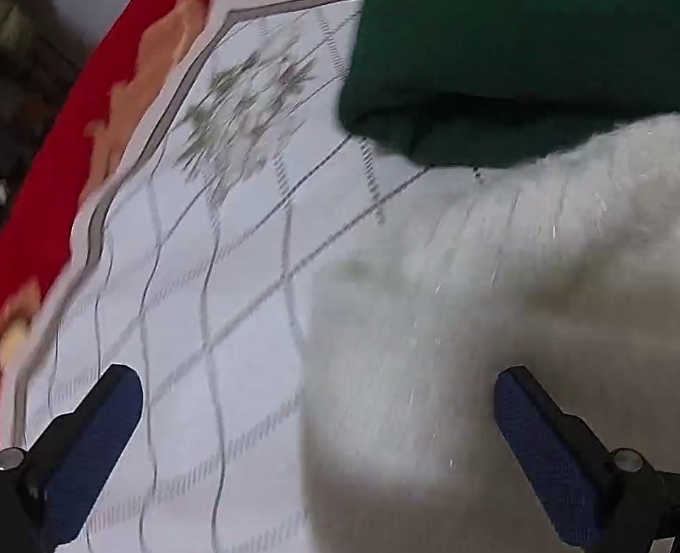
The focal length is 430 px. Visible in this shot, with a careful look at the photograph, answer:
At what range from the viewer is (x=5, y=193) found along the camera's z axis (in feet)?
3.00

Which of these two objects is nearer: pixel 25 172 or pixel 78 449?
pixel 78 449

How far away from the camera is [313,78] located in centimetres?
28.4

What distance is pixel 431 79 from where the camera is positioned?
0.560 ft

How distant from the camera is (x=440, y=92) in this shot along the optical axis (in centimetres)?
17.2

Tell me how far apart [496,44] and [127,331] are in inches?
10.76

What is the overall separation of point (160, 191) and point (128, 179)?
52 mm

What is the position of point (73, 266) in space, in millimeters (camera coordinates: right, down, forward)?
(-228, -4, 318)

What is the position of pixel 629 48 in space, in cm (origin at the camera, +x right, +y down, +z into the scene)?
(12.9, -9.5, 13.5)

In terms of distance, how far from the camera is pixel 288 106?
11.11 inches

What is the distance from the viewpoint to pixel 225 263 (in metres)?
0.25

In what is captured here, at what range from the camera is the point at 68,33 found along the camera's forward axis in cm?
112.6

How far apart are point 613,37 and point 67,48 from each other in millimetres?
1681

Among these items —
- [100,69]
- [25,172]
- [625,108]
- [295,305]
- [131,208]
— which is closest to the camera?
[625,108]

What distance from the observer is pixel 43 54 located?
1.11 m

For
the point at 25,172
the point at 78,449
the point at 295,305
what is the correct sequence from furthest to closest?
the point at 25,172
the point at 295,305
the point at 78,449

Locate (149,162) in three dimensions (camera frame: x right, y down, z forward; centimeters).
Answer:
(-16.0, -9.3, 32.5)

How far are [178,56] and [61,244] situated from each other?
0.738ft

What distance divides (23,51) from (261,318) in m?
1.23

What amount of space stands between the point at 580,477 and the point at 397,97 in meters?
0.17

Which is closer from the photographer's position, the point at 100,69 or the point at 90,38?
the point at 100,69

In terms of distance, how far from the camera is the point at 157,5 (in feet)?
1.45

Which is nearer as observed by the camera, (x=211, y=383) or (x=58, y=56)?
(x=211, y=383)
